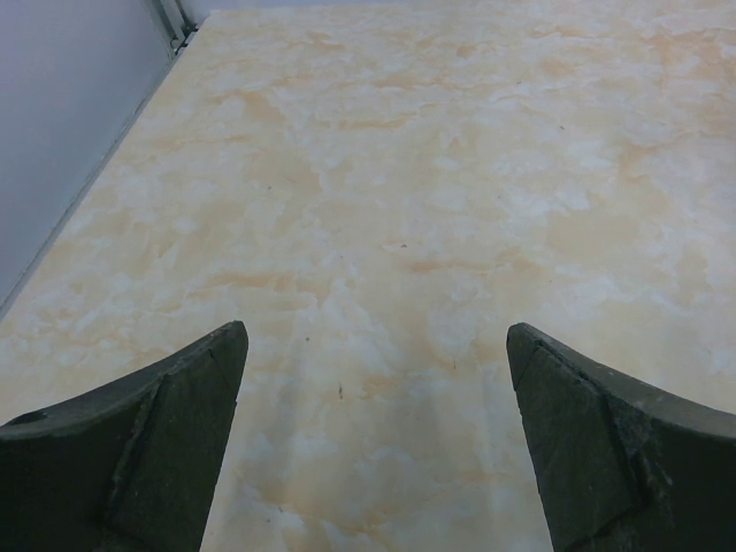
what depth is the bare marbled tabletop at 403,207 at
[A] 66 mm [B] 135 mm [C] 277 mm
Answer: [C]
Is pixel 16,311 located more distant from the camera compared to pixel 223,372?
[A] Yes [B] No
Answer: [A]
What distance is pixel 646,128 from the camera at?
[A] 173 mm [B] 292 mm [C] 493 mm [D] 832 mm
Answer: [B]
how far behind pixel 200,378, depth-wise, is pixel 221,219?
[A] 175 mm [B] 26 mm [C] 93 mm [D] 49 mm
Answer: [A]
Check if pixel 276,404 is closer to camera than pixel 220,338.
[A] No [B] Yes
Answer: [A]
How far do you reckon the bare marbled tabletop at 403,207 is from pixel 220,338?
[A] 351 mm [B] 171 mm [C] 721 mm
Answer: [B]
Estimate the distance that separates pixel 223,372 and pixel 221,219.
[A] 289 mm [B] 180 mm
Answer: [B]
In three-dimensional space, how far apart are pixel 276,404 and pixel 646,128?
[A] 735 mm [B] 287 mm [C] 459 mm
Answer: [B]
